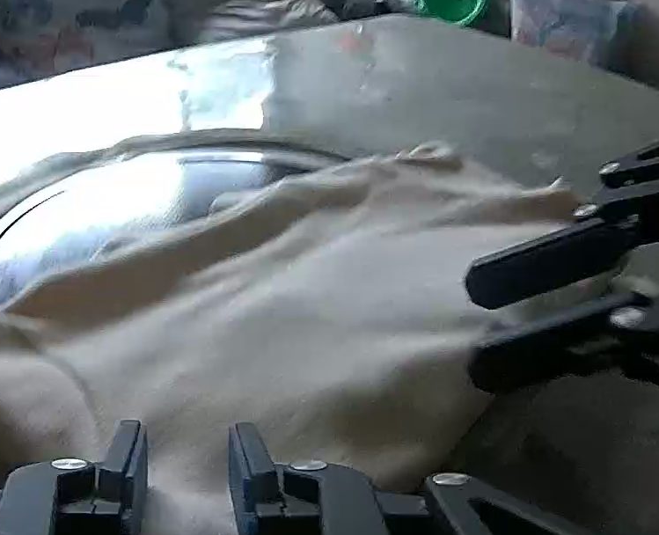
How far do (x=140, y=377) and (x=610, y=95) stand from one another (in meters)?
0.60

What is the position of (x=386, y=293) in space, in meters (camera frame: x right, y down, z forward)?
(0.021, 0.009, 0.242)

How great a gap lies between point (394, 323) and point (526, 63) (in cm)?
56.3

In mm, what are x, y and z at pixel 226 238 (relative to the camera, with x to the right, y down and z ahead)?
(-44, -13, 281)

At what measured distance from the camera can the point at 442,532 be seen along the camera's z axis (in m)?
0.09

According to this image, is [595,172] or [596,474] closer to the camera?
[596,474]

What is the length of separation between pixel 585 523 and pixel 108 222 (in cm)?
26.6

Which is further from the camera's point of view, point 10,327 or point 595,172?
point 595,172

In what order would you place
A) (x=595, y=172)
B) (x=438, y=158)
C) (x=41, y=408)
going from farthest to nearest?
1. (x=595, y=172)
2. (x=438, y=158)
3. (x=41, y=408)

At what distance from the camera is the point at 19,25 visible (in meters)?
1.52

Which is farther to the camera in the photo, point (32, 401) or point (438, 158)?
point (438, 158)

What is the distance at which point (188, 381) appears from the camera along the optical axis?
0.18 meters

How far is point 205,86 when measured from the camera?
0.53 m

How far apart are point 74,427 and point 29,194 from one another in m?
0.23

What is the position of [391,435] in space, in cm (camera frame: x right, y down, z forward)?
(1.8, 4.6, 17.8)

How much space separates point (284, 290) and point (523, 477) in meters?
0.11

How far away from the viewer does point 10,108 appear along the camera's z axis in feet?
1.55

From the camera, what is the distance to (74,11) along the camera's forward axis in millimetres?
1619

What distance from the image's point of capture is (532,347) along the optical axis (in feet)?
0.56

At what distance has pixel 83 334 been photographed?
219mm

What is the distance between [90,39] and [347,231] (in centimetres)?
163.7

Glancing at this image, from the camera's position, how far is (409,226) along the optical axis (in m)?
0.29

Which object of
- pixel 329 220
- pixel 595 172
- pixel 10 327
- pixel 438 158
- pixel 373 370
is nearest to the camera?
pixel 373 370
